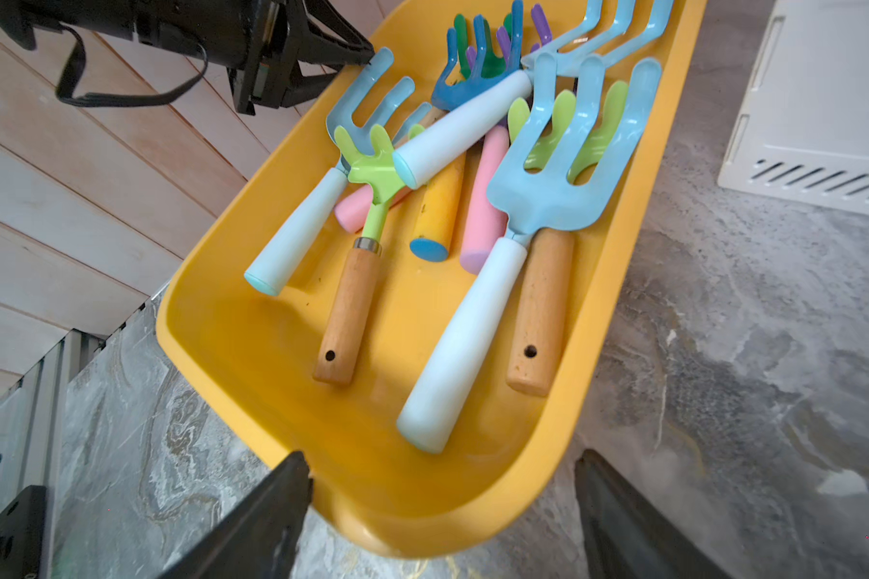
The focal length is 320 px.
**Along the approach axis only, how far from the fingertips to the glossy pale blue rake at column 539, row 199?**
Still 10 centimetres.

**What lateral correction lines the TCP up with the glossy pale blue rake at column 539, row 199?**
4 centimetres to the right.

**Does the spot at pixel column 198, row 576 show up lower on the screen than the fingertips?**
Yes.

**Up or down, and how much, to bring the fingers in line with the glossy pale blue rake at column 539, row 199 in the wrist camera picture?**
Moving 5 centimetres up aligns it.

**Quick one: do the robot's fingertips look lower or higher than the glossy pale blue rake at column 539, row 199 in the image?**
The robot's fingertips are lower in the image.

